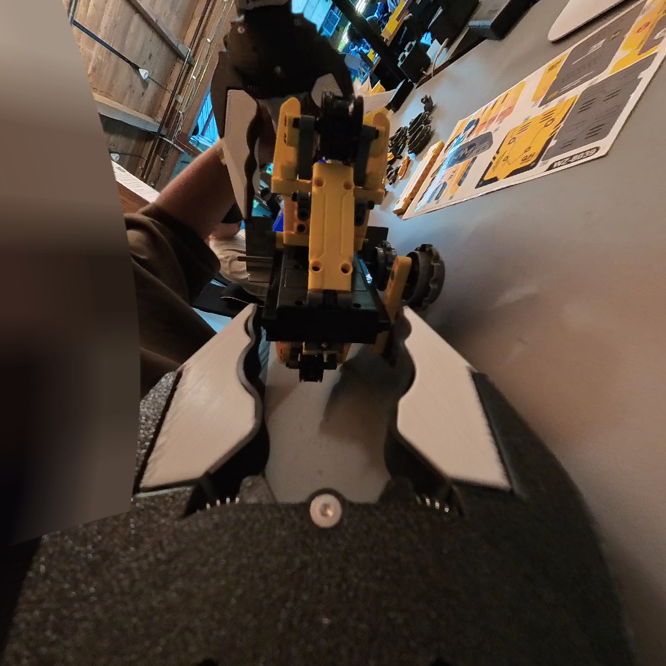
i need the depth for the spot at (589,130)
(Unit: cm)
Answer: Approx. 16.1 cm.
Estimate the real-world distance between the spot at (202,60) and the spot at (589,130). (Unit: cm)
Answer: Approx. 682.1 cm.
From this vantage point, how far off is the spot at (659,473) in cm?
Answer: Approx. 8.0 cm.
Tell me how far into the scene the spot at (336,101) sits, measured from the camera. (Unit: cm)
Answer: Approx. 13.7 cm.
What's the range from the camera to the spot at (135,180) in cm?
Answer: Approx. 181.6 cm.
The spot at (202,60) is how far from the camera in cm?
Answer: Approx. 472.6 cm.
